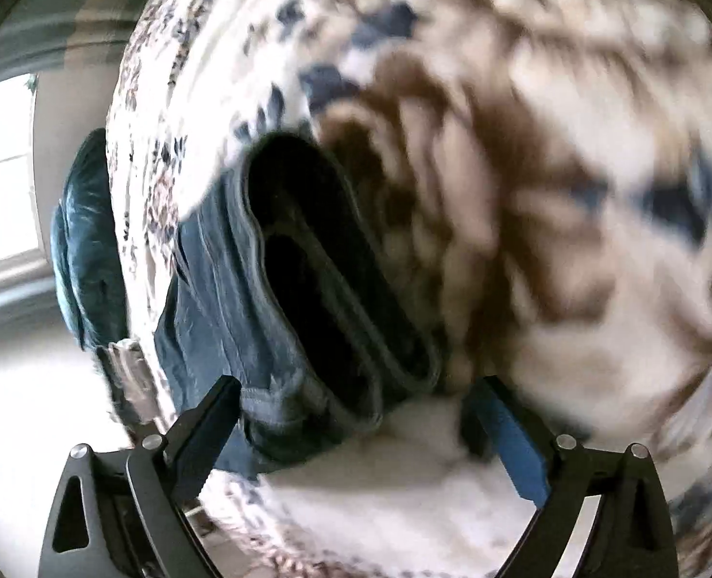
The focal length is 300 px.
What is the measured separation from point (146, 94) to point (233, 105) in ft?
1.307

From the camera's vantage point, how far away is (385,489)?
190mm

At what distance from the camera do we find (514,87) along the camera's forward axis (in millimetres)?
87

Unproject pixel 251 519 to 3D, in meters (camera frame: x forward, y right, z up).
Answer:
(0.406, -0.195, -0.425)

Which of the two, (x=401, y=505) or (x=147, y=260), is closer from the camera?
(x=401, y=505)

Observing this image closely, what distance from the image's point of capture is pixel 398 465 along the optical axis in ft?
0.581

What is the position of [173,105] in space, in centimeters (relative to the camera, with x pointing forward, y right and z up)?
(31.9, -27.1, 27.4)

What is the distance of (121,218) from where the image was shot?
58.4cm

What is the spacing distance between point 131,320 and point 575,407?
0.970 metres

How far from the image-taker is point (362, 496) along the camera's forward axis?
207 millimetres

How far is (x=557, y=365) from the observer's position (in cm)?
10.4

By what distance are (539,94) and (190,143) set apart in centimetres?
36.5

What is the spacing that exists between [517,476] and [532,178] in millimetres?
108

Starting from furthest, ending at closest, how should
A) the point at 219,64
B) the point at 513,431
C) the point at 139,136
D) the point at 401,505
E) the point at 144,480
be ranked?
1. the point at 139,136
2. the point at 219,64
3. the point at 401,505
4. the point at 513,431
5. the point at 144,480

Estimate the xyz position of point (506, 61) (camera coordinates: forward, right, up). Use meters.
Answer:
(0.085, 0.062, 0.095)

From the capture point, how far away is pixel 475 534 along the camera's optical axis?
14.4 centimetres

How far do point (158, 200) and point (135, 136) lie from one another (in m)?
0.253

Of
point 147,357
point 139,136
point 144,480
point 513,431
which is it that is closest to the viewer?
point 144,480

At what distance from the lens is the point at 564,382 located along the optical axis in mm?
101

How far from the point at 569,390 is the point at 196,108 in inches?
16.94

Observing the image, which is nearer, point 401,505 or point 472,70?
point 472,70

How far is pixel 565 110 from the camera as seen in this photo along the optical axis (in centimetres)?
7.5

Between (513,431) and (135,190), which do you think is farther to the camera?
(135,190)
